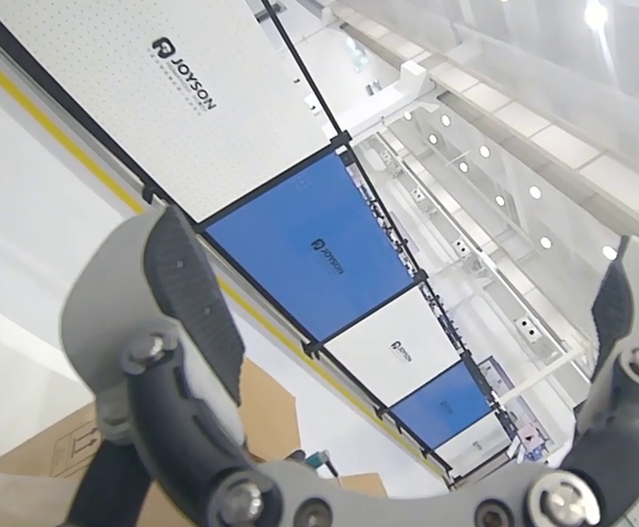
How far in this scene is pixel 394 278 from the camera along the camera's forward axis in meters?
3.485

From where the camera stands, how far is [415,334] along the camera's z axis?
3.998 meters

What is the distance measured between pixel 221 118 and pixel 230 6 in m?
0.567

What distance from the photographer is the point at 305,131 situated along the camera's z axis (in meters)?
2.528

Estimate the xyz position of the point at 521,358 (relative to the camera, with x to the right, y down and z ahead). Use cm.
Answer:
(342.4, 165.8, 703.6)

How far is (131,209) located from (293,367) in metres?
1.562

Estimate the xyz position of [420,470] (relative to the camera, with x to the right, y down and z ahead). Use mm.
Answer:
(1104, 2298, 4831)

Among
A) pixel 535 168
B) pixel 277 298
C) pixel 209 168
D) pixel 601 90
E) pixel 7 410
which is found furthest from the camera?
pixel 535 168

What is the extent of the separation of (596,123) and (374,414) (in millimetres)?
5359

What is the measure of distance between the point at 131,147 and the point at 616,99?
20.250 feet

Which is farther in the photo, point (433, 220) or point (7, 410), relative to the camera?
point (433, 220)

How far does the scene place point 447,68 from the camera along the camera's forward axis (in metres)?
7.843

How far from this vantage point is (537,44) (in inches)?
233.80

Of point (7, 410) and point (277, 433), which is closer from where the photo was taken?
point (7, 410)

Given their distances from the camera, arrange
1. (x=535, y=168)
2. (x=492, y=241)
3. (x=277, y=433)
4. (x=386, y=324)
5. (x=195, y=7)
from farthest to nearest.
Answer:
(x=492, y=241) → (x=535, y=168) → (x=386, y=324) → (x=195, y=7) → (x=277, y=433)

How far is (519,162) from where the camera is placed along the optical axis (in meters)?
7.026

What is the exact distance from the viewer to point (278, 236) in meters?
2.959

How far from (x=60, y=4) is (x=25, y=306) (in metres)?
1.323

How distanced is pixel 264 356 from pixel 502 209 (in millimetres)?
6705

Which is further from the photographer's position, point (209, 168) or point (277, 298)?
point (277, 298)

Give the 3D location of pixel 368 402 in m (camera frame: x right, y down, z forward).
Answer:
(0.502, 1.397, 4.452)

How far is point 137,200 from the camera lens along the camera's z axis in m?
2.461

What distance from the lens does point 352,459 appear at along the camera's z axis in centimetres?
331.7
